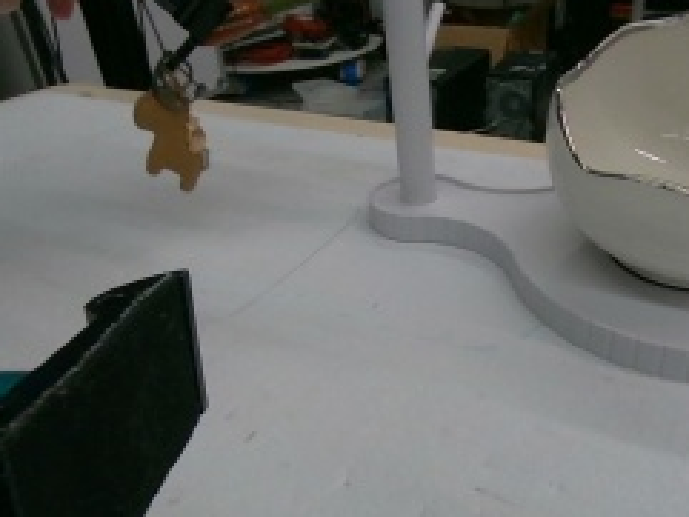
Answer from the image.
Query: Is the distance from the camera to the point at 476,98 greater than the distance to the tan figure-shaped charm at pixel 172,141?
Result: Yep.
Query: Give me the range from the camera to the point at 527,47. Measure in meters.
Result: 2.529 m.
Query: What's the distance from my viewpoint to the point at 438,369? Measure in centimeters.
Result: 24.7 cm.
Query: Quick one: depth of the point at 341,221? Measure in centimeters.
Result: 36.7 cm.
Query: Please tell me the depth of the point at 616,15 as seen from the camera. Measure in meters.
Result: 2.367 m.
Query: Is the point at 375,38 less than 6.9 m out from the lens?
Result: Yep.
